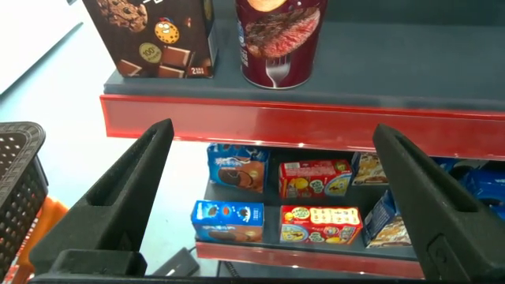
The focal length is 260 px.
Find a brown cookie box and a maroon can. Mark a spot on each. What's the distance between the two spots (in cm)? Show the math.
Brown cookie box: pixel (154, 35), depth ≈ 20.4 cm
Maroon can: pixel (280, 39), depth ≈ 18.9 cm
Offset across the image ≈ 9.9 cm
Depth offset = 20.4 − 18.9 = 1.5 cm
Distance = √(offset across the image² + depth offset²) = √(9.9² + 1.5²) = 10.0 cm
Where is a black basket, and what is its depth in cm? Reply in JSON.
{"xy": [20, 189], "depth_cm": 26.6}
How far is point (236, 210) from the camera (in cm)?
49.4
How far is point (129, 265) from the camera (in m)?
0.066
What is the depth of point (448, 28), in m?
0.288
